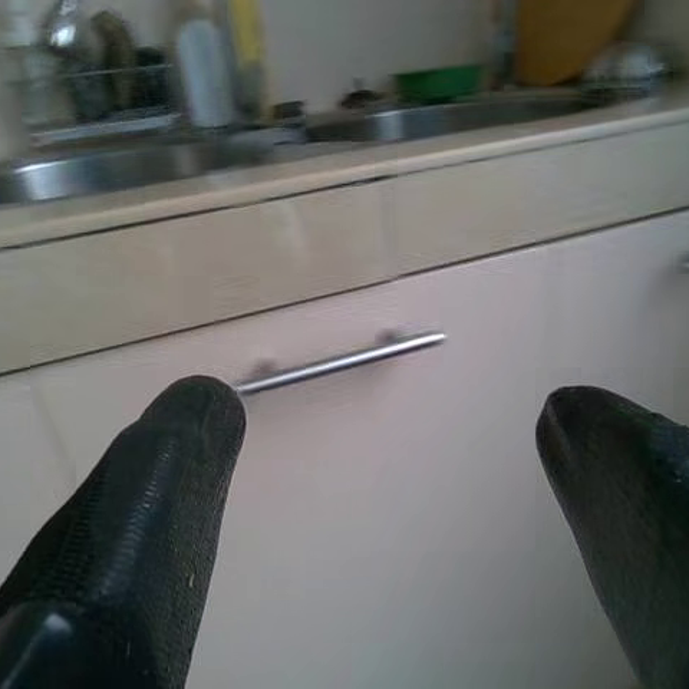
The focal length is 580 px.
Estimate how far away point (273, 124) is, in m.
0.762
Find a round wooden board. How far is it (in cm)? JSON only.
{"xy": [563, 35], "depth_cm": 83.8}
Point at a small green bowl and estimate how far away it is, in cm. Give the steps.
Position in the image: (427, 86)
Opposite edges: (397, 91), (481, 80)
Size in the image = sqrt((481 - 397)^2 + (91 - 80)^2) = 85 px
Actual size: about 13.0 cm
Depth = focal length * actual size / size in the image = 580 * 13.0 / 85 = 88.7 cm
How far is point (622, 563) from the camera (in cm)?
7.5
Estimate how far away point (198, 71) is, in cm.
78.9
